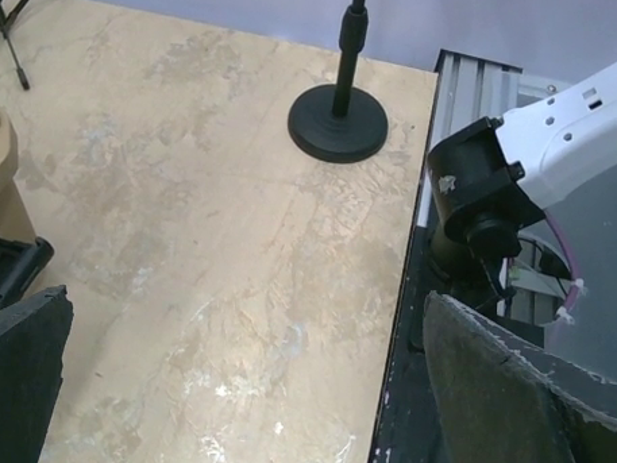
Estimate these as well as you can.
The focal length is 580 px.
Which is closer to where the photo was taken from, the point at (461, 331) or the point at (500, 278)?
point at (461, 331)
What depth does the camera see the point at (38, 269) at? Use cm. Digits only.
35.2
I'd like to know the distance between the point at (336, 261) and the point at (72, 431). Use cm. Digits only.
26.3
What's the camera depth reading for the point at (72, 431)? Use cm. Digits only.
43.7
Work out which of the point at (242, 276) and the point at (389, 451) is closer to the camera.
point at (389, 451)
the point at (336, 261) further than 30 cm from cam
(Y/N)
Y.
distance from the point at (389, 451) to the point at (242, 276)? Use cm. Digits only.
19.2
